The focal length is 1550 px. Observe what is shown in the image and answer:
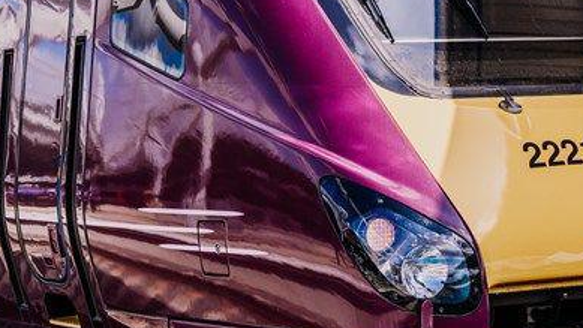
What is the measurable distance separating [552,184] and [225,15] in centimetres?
132

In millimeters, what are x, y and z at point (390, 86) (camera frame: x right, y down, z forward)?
(344, -273, 5518)

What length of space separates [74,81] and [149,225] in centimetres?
87

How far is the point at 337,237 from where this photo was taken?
5.21 m

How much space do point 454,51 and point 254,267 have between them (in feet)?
3.65

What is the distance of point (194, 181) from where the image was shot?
19.1 feet

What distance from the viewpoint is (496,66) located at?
5.88m

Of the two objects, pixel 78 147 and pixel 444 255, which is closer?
pixel 444 255

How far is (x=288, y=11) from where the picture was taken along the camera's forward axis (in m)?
5.60

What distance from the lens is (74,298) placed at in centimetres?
659

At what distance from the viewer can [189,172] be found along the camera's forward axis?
5.84 m

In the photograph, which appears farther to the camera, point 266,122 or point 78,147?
point 78,147

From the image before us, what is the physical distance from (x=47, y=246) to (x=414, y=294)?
218 cm

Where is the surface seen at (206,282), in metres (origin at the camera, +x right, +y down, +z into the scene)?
(-0.32, 0.44, 5.77)

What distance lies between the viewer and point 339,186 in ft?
17.2

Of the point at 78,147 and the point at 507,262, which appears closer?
the point at 507,262

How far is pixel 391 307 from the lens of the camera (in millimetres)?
5112

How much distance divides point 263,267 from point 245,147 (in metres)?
0.44

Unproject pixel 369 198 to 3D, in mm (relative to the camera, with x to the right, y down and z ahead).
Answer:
(257, 115, 5218)

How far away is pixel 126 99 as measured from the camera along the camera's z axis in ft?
20.3

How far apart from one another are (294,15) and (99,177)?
122 centimetres
